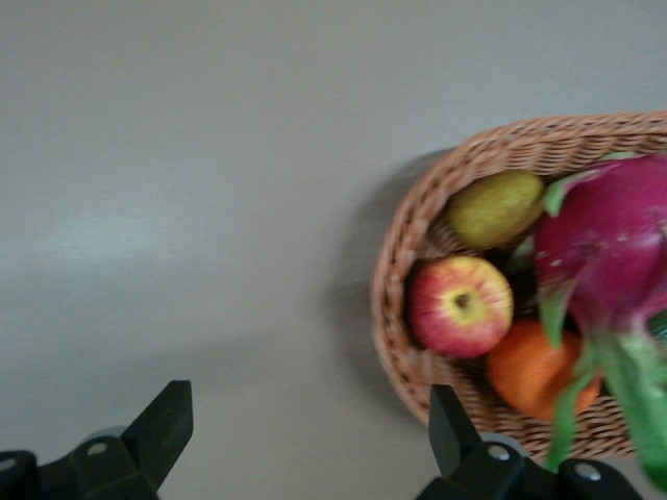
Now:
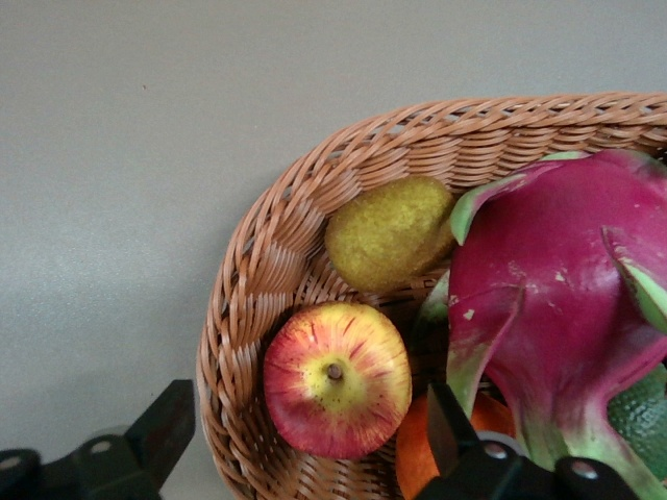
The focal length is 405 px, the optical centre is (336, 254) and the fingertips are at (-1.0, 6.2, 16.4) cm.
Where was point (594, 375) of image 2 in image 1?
[641, 300]
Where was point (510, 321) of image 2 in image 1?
[586, 266]
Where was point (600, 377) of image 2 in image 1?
[645, 301]
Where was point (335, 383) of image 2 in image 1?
[462, 307]
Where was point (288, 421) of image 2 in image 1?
[432, 331]
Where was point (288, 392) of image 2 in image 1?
[433, 312]
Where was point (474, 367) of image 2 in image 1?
[561, 296]
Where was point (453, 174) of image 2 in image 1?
[537, 167]
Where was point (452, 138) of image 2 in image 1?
[544, 143]
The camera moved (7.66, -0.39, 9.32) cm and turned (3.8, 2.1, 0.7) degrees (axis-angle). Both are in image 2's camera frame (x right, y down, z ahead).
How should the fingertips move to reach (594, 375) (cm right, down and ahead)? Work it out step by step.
Same point in image 1: (641, 300)
Lens distortion: small
Corrected for the turn = (641, 300) rotated by (-3.8, -2.1, -0.7) degrees = (622, 322)
Parallax in y = 322 - 375 = -53 px
Pixels from centre = 322 - 254 = 68 px
Depth = (focal length * move down - pixels from centre * move ahead) / parallax = (405 * (-0.39) - 68 * 9.32) / (-53) = (-157.95 - 633.76) / (-53) = -791.71 / (-53) = 14.9 cm
Right of the camera = (x - centre x) * depth / focal length = (594 - 336) * 14.9 / 405 = 9.5 cm
Down from the camera = (y - centre y) * depth / focal length = (375 - 254) * 14.9 / 405 = 4.5 cm
Offset = (right, down, depth) - fingertips = (9.5, 4.5, 14.9) - (-1.0, 6.2, 16.4) = (10.5, -1.7, -1.5) cm
Between the fingers? no
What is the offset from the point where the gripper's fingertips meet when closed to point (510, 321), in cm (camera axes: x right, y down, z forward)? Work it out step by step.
Same point in image 1: (586, 266)
Lens distortion: small
Corrected for the turn = (586, 266) rotated by (-3.8, -2.1, -0.7) degrees = (567, 290)
Parallax in x = 567 - 510 = 57 px
Pixels from centre = 567 - 336 = 231 px
Depth = (focal length * move right - pixels from centre * move ahead) / parallax = (405 * 7.66 - 231 * 9.32) / 57 = (3102.3 - 2152.92) / 57 = 949.38 / 57 = 16.7 cm
Right of the camera = (x - centre x) * depth / focal length = (510 - 336) * 16.7 / 405 = 7.2 cm
Down from the camera = (y - centre y) * depth / focal length = (321 - 254) * 16.7 / 405 = 2.8 cm
Offset = (right, down, depth) - fingertips = (7.2, 2.8, 16.7) - (-1.0, 6.2, 16.4) = (8.2, -3.4, 0.3) cm
Between the fingers? no
